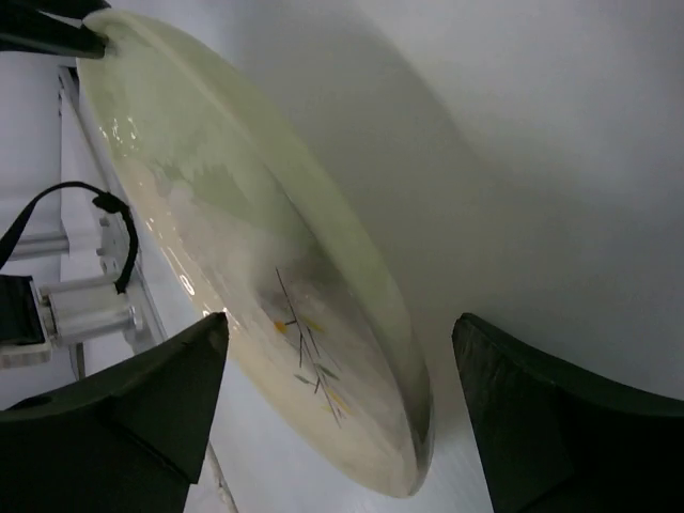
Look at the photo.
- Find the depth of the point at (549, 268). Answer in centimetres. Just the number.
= 11.9
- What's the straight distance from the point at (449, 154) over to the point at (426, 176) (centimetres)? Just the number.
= 1.2
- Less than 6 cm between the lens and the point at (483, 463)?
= No
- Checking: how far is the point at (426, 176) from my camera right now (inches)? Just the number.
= 5.7
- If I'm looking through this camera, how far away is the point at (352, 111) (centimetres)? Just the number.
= 16.5
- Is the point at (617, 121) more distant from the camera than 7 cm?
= Yes
